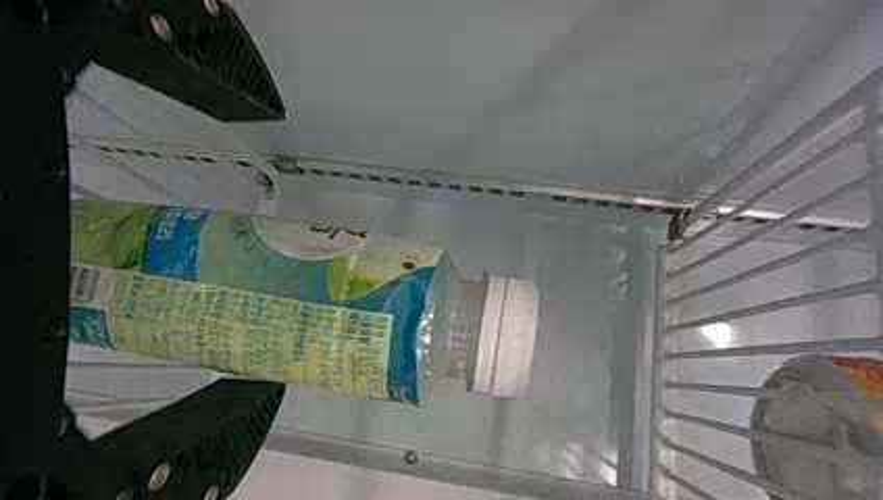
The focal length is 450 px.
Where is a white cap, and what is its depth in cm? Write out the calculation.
Location: (507, 336)
Endpoints: (498, 394), (514, 280)
Size in pixels = √((514 - 498)² + (394 - 280)²) = 115 px
Physical size ≈ 3.7 cm
Distance from the camera = focal length · physical size / size in pixels = 450 · 3.7 / 115 = 14.5 cm
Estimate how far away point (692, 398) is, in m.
0.29
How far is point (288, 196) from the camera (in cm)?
33.9
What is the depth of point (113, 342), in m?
0.15
